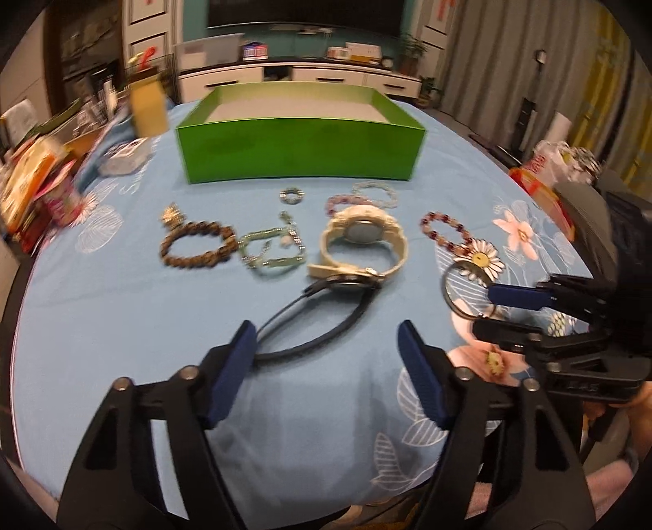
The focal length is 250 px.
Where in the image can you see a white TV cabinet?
[302,77]

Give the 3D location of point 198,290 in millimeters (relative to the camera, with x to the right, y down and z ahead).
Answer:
(-96, 24, 170)

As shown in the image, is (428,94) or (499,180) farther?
(428,94)

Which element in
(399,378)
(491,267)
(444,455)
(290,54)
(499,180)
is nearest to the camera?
(444,455)

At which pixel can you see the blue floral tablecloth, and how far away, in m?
(122,317), 0.144 m

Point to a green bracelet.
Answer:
(271, 252)

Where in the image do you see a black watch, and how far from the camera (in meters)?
(322, 314), 0.171 meters

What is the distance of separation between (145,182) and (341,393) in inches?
12.72

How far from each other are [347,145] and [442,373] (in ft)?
0.786

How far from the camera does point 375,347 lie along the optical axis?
0.159 metres

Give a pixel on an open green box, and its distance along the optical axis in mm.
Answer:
(299,149), 246 mm

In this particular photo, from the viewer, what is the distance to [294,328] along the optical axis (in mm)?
162

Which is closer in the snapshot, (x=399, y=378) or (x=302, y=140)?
(x=399, y=378)

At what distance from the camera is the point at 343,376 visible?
0.474 feet

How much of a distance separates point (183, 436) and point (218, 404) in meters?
0.020

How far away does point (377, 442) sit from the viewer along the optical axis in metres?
0.117

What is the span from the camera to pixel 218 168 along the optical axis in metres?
0.245

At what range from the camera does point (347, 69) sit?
157.3 cm

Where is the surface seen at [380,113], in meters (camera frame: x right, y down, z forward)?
(0.090, -0.240, 0.358)

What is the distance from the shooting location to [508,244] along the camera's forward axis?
0.248 m

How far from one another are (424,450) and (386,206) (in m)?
0.227

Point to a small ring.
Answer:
[293, 195]

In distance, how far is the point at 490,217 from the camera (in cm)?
27.8
